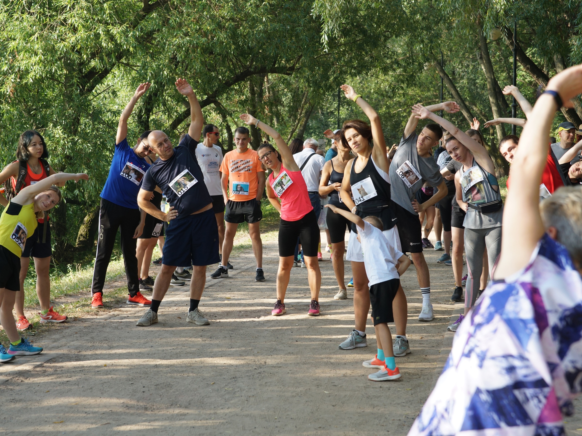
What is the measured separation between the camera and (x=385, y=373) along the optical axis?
427cm

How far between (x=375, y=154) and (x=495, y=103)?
20671mm

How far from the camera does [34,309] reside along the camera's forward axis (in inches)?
255

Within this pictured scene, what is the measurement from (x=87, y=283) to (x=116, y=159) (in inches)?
88.9

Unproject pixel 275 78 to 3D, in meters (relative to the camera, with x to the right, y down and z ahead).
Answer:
(-0.64, -5.71, 22.24)

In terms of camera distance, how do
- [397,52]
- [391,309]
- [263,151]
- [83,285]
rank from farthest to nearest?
[397,52] → [83,285] → [263,151] → [391,309]

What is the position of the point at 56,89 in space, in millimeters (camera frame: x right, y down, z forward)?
(-5174, -2841, 11907)

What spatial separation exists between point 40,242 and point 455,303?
15.6ft

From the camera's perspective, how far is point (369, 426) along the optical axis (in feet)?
11.5

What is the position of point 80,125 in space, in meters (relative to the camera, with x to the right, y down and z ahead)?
(-4.74, -2.08, 12.14)

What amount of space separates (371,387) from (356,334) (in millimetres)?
963

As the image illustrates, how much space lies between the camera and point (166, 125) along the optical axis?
16.1 metres

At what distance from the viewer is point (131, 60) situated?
13670mm

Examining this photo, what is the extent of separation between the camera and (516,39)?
49.3 feet

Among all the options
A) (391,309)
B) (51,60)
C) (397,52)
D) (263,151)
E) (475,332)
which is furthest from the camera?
(397,52)

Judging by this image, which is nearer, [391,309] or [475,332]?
[475,332]

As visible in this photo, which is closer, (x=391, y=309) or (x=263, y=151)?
(x=391, y=309)

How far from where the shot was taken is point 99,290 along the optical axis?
6697mm

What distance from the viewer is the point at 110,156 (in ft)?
40.7

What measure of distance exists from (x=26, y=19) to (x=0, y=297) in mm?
8373

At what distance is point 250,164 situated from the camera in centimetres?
814

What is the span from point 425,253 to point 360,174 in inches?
214

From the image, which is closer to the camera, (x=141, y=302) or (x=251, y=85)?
(x=141, y=302)
